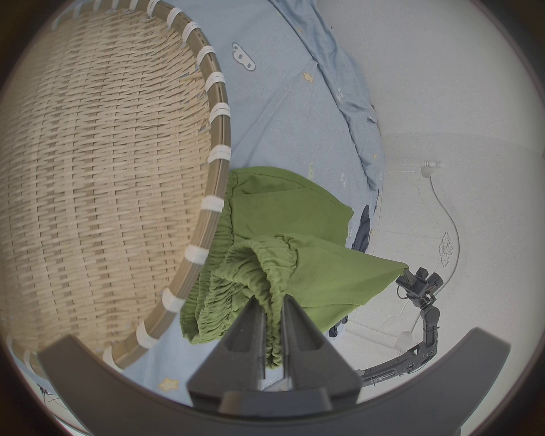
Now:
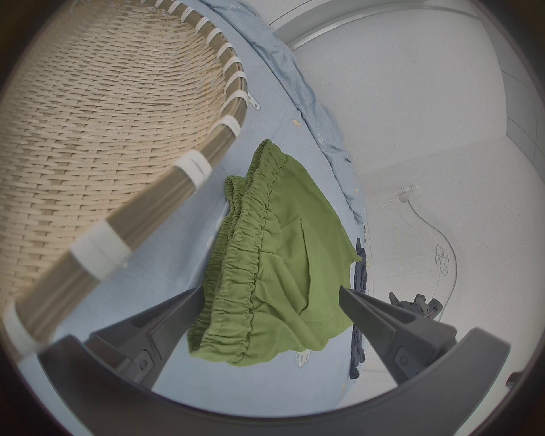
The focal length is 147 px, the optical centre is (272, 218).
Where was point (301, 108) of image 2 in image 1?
[318, 58]
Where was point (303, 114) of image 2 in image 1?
[319, 65]
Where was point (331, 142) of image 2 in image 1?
[352, 100]
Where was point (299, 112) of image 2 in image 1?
[314, 63]
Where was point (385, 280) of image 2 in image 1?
[386, 252]
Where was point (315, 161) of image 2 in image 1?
[327, 123]
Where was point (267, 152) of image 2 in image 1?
moved
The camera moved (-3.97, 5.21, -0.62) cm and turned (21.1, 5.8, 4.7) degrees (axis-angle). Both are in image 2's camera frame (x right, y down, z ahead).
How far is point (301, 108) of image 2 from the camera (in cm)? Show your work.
Match in image 1: (318, 58)
Lens distortion: too large to triangulate
Depth by eye ~ 42.7 cm
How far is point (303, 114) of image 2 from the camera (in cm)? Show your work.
Match in image 1: (319, 65)
Lens distortion: too large to triangulate
Depth by eye ~ 44.1 cm
